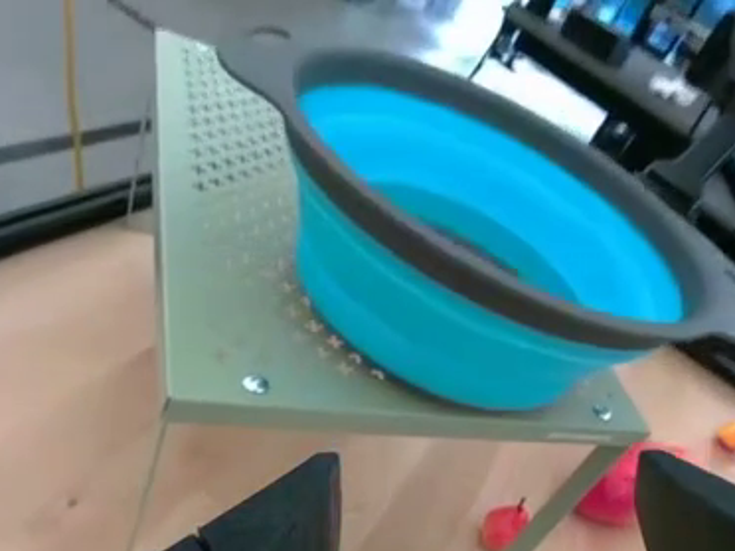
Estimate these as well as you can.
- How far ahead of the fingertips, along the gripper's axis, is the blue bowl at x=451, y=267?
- approx. 0.089 meters
